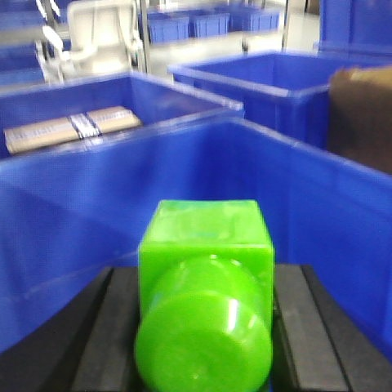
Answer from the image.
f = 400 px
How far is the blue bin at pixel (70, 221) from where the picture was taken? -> 490 mm
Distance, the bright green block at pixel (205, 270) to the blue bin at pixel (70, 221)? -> 428 mm
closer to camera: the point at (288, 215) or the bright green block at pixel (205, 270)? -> The bright green block at pixel (205, 270)
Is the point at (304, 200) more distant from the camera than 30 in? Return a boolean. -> False
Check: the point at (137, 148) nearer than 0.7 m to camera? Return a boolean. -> True
